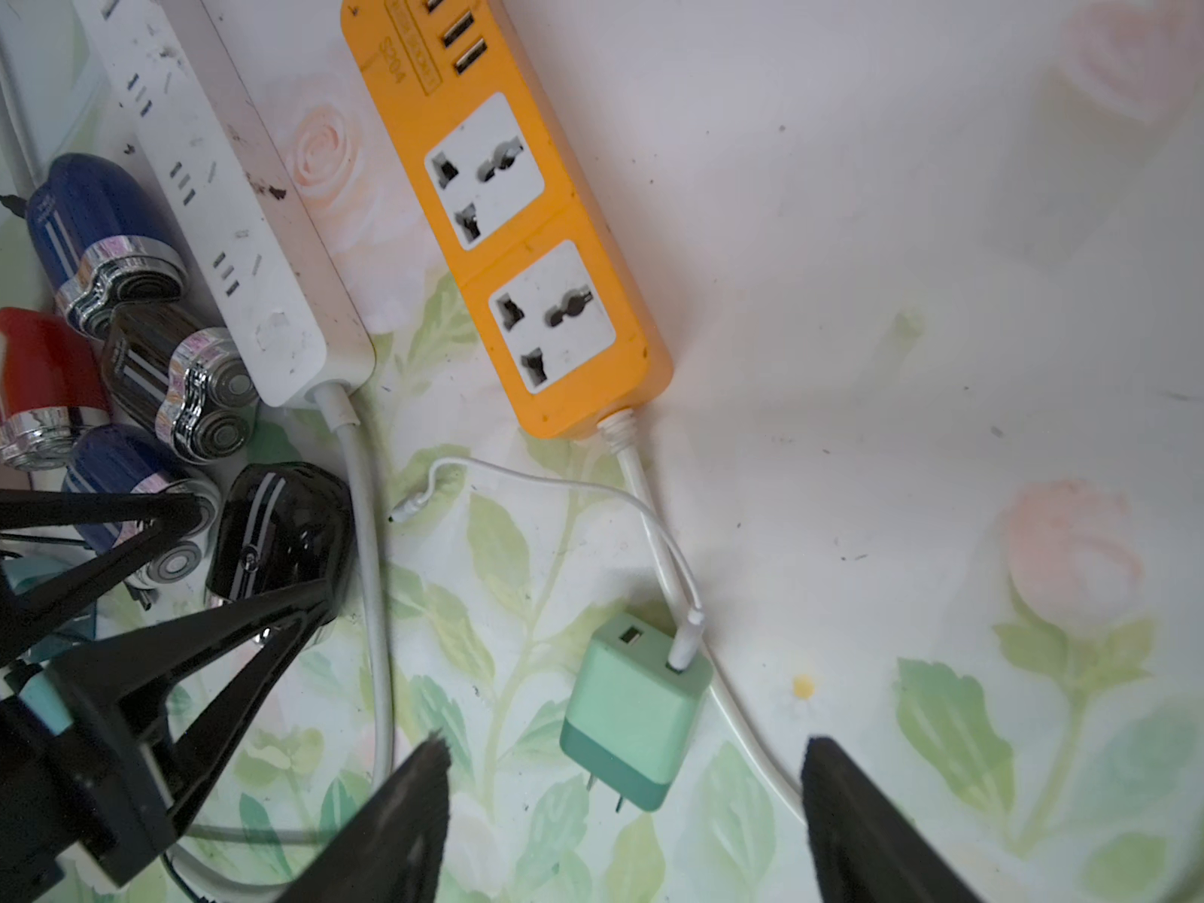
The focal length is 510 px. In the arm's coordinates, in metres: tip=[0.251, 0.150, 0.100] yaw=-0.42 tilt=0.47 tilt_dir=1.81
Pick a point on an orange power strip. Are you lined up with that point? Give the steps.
Orange power strip: pixel (526, 239)
Where the gripper would land: (695, 617)
Error right in the image ≈ -0.054 m
Error up in the image ≈ 0.112 m
Image right, in the arm's axes = (cos(yaw), sin(yaw)) = (cos(-0.42), sin(-0.42)) = (0.913, -0.408)
Image up, in the arm's axes = (-sin(yaw), cos(yaw)) = (0.408, 0.913)
Move = error right × image right + error up × image up = -0.054 × (0.913, -0.408) + 0.112 × (0.408, 0.913) = (-0.004, 0.124) m
Target = tip + move = (0.251, 0.150) + (-0.004, 0.124) = (0.247, 0.274) m
Distance to move = √((-0.004)² + 0.124²) = 0.124 m
Lined up (within 0.02 m)? 0.124 ≥ 0.02, so no
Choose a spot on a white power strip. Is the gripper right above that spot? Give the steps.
White power strip: pixel (250, 233)
Where the gripper would land: (695, 617)
Error right in the image ≈ -0.177 m
Error up in the image ≈ 0.127 m
Image right, in the arm's axes = (cos(yaw), sin(yaw)) = (cos(-0.42), sin(-0.42)) = (0.913, -0.408)
Image up, in the arm's axes = (-sin(yaw), cos(yaw)) = (0.408, 0.913)
Move = error right × image right + error up × image up = -0.177 × (0.913, -0.408) + 0.127 × (0.408, 0.913) = (-0.110, 0.188) m
Target = tip + move = (0.251, 0.150) + (-0.110, 0.188) = (0.141, 0.338) m
Distance to move = √((-0.110)² + 0.188²) = 0.218 m
Lined up (within 0.02 m)? 0.218 ≥ 0.02, so no
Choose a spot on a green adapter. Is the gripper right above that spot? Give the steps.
Green adapter: pixel (631, 716)
Where the gripper would land: (695, 617)
Error right in the image ≈ -0.019 m
Error up in the image ≈ -0.030 m
Image right, in the arm's axes = (cos(yaw), sin(yaw)) = (cos(-0.42), sin(-0.42)) = (0.913, -0.408)
Image up, in the arm's axes = (-sin(yaw), cos(yaw)) = (0.408, 0.913)
Move = error right × image right + error up × image up = -0.019 × (0.913, -0.408) + (-0.030) × (0.408, 0.913) = (-0.030, -0.020) m
Target = tip + move = (0.251, 0.150) + (-0.030, -0.020) = (0.221, 0.130) m
Distance to move = √((-0.030)² + (-0.020)²) = 0.036 m
Lined up (within 0.02 m)? 0.036 ≥ 0.02, so no
